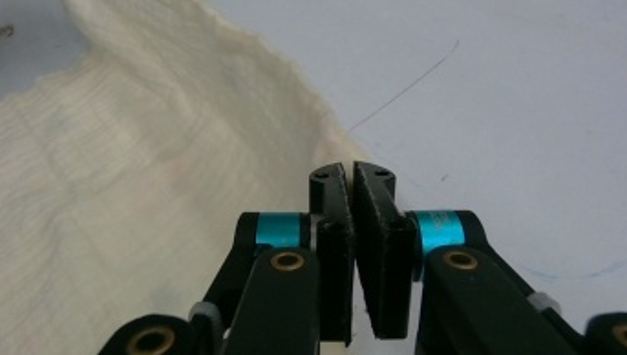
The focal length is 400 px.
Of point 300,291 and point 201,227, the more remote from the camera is point 201,227.
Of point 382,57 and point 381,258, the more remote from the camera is point 382,57.
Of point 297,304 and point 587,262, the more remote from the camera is point 587,262.
